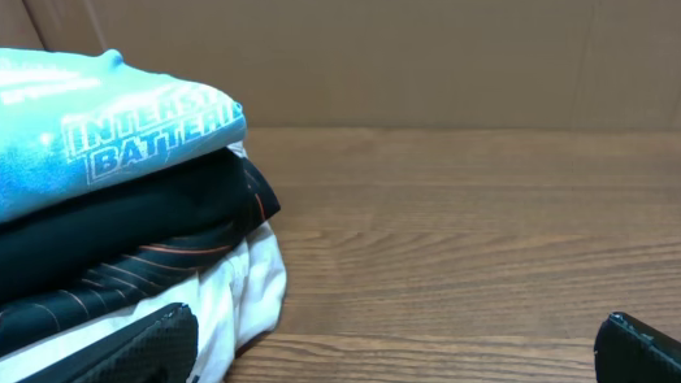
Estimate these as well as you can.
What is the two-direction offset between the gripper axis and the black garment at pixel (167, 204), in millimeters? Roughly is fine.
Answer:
Left by 141 mm, down by 54 mm
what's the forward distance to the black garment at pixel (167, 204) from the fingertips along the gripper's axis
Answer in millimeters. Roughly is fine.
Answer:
151 mm
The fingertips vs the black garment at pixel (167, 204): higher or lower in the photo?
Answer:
Lower
